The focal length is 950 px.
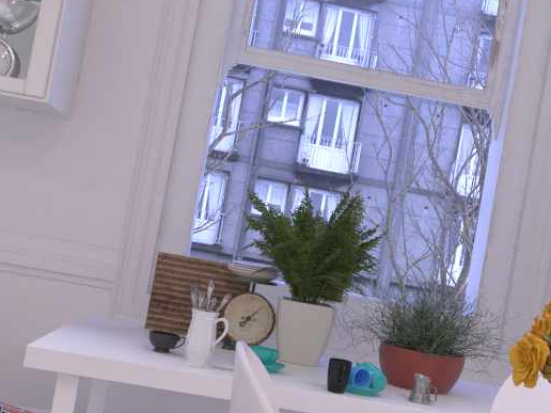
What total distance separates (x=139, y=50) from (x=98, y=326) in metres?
0.99

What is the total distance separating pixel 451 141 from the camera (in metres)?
6.64

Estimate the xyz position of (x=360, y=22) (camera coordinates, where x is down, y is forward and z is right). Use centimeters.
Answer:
(-66, 341, 31)

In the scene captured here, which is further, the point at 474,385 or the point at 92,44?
the point at 92,44

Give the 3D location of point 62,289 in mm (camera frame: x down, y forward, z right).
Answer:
(279, 3197, -712)

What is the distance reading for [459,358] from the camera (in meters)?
2.53

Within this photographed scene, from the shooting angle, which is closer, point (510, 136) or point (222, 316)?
point (222, 316)

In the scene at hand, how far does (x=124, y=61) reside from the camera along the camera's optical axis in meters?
3.23

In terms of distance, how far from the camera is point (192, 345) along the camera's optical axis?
234 cm

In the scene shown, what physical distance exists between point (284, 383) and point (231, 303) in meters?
0.55

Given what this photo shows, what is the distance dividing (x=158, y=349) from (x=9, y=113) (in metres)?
1.19

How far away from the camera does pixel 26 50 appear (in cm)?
282

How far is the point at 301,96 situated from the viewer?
260 inches

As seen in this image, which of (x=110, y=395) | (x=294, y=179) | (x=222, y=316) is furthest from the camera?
(x=294, y=179)

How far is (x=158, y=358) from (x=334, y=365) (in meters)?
0.44

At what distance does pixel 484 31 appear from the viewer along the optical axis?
3.42 m

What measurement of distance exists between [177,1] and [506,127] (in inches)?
48.0

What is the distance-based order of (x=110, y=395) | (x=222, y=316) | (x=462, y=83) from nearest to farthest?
(x=222, y=316)
(x=110, y=395)
(x=462, y=83)

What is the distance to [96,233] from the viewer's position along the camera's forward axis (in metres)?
3.21

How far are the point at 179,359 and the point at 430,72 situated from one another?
1.58m

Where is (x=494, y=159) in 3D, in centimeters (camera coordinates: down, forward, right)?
(-17, 338, 79)

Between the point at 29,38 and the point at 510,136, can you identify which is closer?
the point at 29,38

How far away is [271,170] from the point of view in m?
6.59
